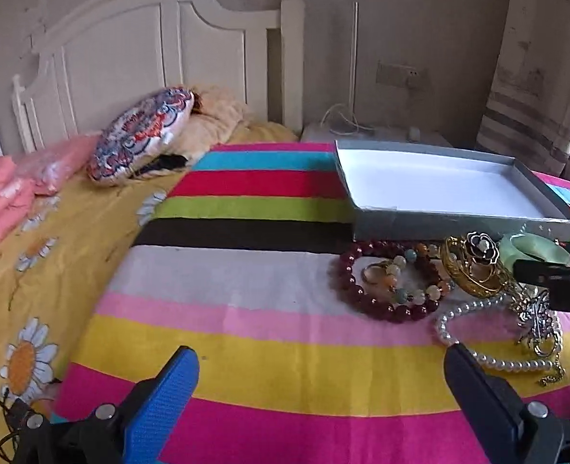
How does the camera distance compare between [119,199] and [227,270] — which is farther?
[119,199]

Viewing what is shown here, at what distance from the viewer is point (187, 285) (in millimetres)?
223

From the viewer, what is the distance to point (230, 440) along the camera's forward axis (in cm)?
12.7

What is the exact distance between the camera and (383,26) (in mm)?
817

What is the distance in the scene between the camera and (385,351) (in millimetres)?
164

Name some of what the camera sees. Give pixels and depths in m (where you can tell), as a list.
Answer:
- striped cloth [275,334]: 0.182 m
- dark red bead bracelet [386,281]
- patterned cushion [141,136]: 0.673 m
- silver brooch [538,324]: 0.149 m
- black flower [484,247]: 0.184 m
- curtain [554,54]

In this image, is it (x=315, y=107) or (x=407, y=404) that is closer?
(x=407, y=404)

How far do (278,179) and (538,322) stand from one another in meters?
0.306

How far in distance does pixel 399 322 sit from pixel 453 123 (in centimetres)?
109.3

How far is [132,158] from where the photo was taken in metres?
0.683

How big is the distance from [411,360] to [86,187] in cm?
101.4

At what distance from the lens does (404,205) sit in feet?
0.947

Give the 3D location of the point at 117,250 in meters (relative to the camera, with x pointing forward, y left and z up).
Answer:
(0.520, 0.332, -0.028)

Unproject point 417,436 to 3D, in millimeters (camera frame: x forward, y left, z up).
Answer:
(117, -67, -107)

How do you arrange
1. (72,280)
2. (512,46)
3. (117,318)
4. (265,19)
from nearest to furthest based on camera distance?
(117,318), (72,280), (512,46), (265,19)

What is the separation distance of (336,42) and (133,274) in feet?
3.280

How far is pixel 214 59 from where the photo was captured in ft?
3.045

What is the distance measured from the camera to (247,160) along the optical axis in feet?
1.336
